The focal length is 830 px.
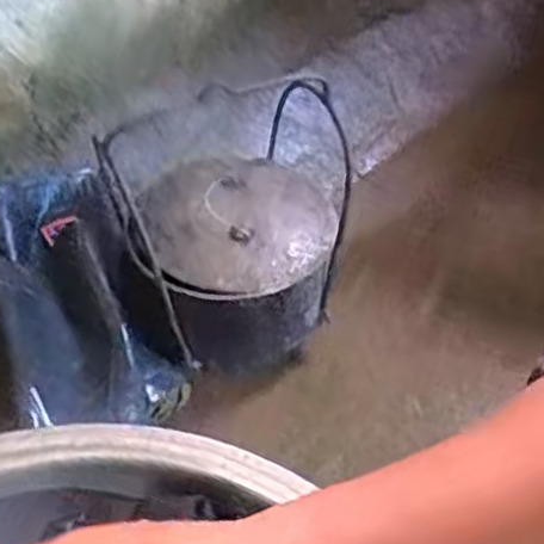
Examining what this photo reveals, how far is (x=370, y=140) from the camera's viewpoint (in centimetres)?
139.3

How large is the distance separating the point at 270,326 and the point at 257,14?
59.5 centimetres

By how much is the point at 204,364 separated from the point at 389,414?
22.7cm

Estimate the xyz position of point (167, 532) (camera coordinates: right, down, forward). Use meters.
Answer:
(-0.041, 0.101, 0.315)

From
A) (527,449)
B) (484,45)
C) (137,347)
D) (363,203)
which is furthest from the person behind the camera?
(484,45)

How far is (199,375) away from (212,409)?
0.182ft

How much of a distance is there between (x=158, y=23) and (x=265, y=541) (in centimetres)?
99.1

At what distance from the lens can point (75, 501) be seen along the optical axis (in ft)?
2.388

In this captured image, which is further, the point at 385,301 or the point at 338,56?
the point at 338,56

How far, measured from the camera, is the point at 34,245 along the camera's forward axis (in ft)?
3.375

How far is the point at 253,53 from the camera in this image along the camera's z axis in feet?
4.388

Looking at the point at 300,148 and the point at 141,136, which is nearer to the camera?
the point at 141,136

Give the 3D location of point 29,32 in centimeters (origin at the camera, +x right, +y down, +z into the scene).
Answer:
(-29.5, -29.0, 100.3)

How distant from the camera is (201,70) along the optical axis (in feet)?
4.189

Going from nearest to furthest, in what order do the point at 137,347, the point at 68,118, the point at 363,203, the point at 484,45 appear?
1. the point at 137,347
2. the point at 68,118
3. the point at 363,203
4. the point at 484,45

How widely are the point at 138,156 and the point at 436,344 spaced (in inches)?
19.31

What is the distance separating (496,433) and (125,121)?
0.970 m

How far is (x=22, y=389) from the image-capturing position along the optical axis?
901 mm

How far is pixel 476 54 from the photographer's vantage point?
150.1 centimetres

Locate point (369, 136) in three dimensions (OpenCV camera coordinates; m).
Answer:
(0.160, -0.223, 1.390)

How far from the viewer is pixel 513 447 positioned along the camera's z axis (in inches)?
12.15

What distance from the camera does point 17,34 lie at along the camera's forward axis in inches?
38.87

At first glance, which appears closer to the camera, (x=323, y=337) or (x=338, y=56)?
(x=323, y=337)
